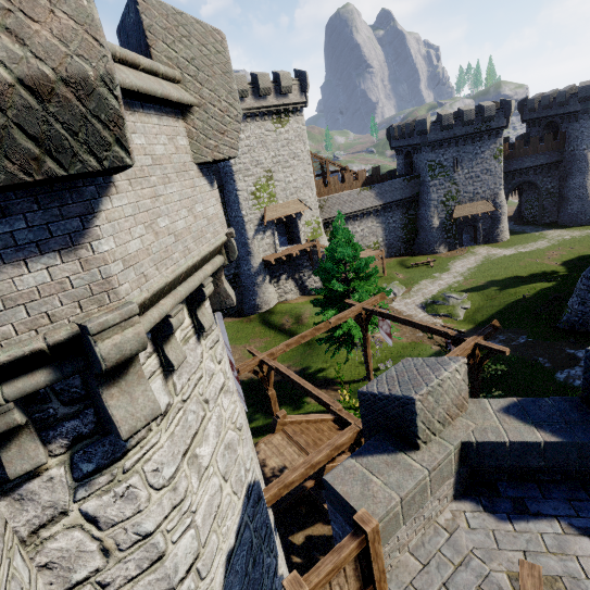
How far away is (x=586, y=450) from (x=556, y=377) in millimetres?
16043

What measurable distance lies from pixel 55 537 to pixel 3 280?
9.81ft

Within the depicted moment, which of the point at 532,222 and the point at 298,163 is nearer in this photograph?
the point at 298,163

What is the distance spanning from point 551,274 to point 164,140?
40927 mm

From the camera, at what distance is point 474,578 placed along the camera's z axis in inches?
192

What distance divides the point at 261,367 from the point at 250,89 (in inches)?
1087

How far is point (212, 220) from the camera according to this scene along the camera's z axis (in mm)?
5559

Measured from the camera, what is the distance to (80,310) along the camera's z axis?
313 cm

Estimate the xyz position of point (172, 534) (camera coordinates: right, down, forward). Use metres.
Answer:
(-1.67, 3.20, 4.81)

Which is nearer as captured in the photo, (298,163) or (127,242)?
(127,242)

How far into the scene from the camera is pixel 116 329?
10.4ft

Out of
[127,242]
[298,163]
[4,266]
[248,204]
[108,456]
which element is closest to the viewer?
[4,266]

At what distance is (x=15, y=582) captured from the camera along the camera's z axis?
326 cm

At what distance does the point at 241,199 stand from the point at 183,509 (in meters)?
31.5

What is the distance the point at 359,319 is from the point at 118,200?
15861mm

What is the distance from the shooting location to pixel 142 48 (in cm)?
455

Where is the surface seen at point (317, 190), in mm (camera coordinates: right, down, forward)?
(2668, -12849, 41806)

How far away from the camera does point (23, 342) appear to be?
284cm

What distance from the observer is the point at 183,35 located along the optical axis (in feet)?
15.2

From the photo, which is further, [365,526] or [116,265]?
[365,526]

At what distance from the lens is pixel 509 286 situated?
33764 millimetres

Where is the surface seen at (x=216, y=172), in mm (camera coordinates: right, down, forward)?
(-7975, -12512, 34034)

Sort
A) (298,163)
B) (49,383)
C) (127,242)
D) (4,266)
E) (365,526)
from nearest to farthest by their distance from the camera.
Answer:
(4,266)
(49,383)
(127,242)
(365,526)
(298,163)
